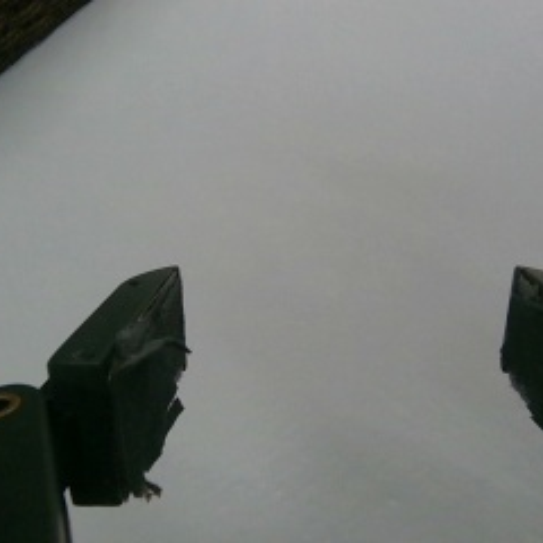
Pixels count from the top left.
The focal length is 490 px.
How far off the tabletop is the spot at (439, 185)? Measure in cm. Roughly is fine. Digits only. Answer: 0
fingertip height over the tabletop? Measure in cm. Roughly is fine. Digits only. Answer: 8
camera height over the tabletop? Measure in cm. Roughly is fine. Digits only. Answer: 18
